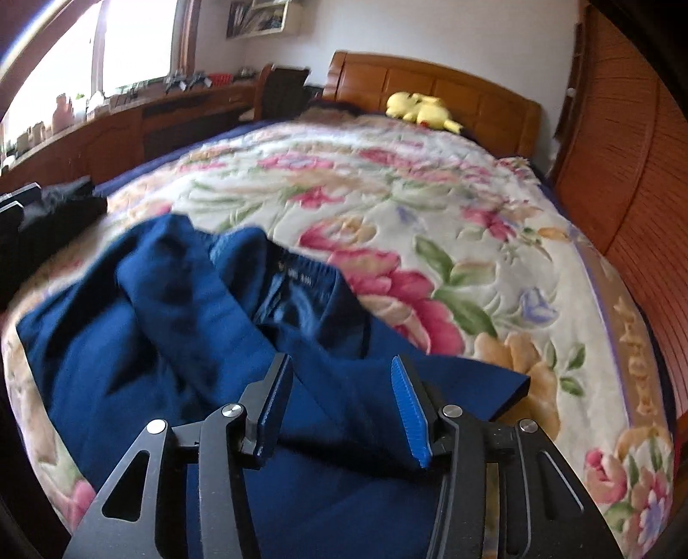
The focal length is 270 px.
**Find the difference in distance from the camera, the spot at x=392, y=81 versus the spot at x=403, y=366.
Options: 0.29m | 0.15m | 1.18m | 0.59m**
1.18m

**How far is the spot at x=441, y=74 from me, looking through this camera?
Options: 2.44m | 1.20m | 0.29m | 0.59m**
1.20m

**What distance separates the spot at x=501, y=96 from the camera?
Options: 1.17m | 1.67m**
1.17m

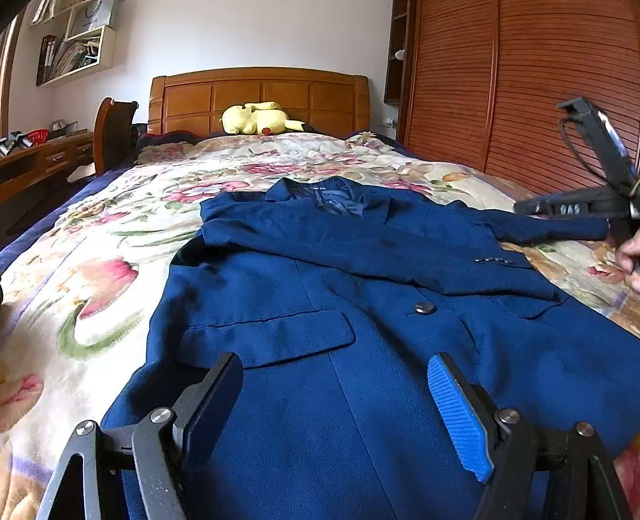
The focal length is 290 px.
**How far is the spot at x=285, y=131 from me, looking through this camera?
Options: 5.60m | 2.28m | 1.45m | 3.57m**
1.45m

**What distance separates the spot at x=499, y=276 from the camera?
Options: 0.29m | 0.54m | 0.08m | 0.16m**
0.29m

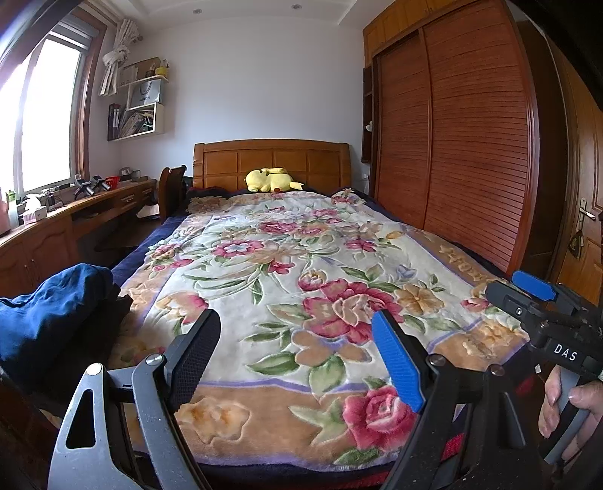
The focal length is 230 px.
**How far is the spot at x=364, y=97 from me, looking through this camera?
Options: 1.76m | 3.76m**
1.76m

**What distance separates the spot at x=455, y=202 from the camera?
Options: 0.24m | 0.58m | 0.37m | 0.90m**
0.90m

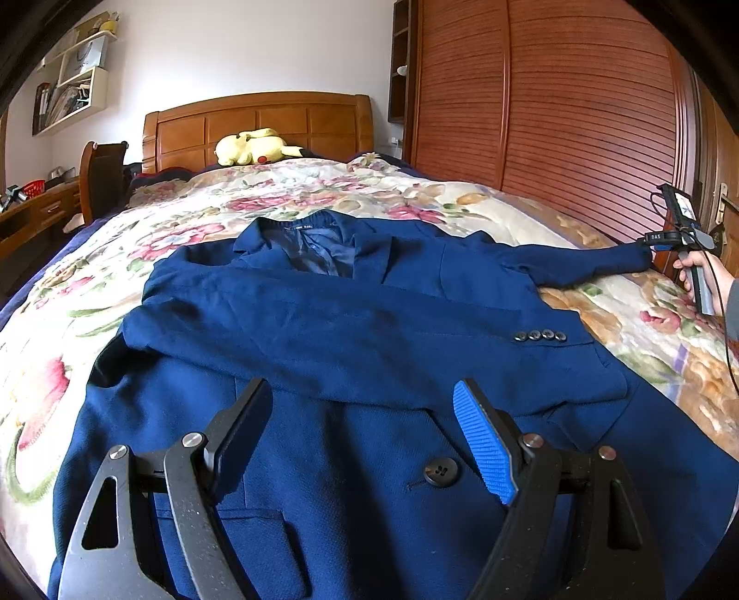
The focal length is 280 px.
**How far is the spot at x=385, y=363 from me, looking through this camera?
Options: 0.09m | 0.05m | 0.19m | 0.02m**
0.19m

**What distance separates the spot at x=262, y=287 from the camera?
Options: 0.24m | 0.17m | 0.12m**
0.24m

